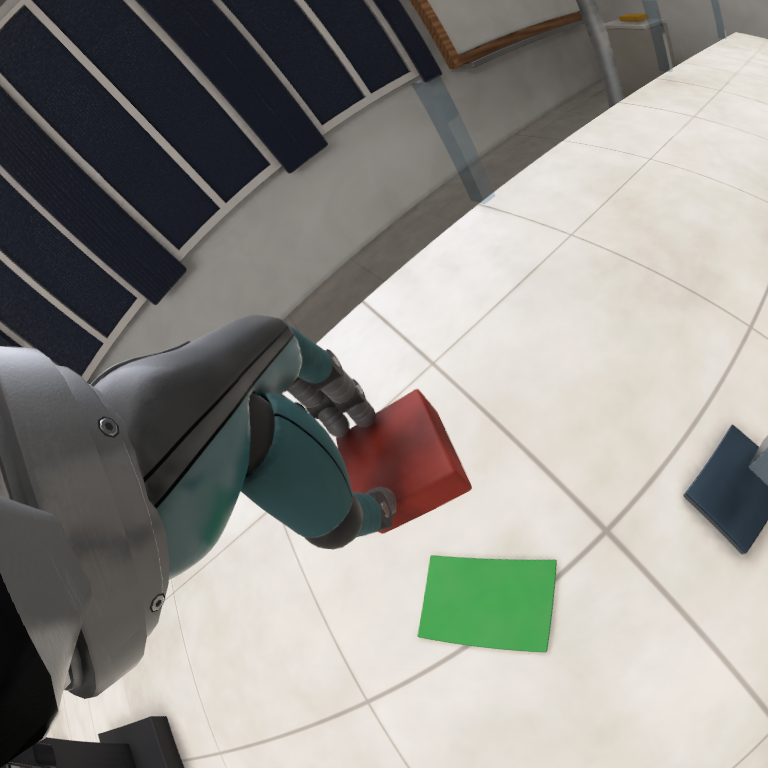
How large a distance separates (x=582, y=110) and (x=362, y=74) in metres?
2.00

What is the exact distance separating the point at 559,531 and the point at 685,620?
6.22 inches

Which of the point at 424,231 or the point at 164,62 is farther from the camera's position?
the point at 424,231

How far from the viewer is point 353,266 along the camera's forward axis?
93.67 inches

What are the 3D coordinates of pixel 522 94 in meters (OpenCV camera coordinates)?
(1.165, -2.434, 2.204)

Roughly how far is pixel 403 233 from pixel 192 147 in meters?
1.45

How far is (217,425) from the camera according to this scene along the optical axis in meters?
0.07

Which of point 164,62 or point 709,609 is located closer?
point 709,609

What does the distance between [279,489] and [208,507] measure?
0.091 feet

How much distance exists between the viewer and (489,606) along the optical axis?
11.31 inches

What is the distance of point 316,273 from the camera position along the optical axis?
94.87 inches

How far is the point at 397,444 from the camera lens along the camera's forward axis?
0.19 m

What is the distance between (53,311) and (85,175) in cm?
83.1

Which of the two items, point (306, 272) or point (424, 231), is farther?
point (306, 272)

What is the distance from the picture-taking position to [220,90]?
4.313 ft

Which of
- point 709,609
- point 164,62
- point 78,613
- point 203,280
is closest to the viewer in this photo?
point 78,613

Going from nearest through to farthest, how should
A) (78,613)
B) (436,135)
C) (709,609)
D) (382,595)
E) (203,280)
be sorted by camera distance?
(78,613), (709,609), (382,595), (203,280), (436,135)

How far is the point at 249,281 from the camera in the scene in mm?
2207

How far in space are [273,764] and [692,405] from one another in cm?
65.0

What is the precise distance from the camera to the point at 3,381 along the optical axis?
2.9cm

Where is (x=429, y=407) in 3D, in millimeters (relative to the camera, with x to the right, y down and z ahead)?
(26, 13, 205)

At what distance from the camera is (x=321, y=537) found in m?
0.11

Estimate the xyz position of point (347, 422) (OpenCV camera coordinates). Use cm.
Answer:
(-2.1, 2.3, 21.1)
